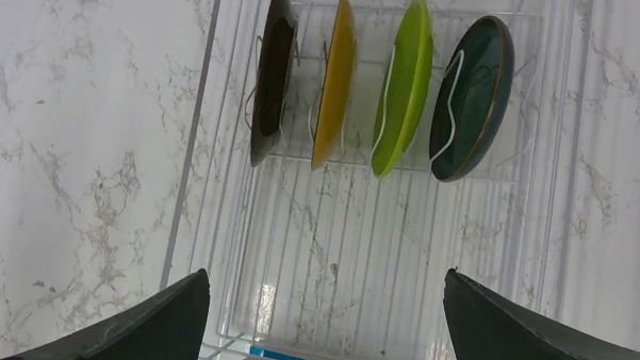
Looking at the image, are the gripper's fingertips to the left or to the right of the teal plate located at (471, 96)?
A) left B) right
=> A
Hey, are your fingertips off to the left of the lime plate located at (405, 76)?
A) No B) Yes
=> B
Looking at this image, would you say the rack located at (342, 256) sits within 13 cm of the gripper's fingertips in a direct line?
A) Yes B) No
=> B
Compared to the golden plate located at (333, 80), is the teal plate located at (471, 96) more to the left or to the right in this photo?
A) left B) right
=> B
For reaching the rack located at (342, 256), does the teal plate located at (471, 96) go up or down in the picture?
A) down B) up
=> A
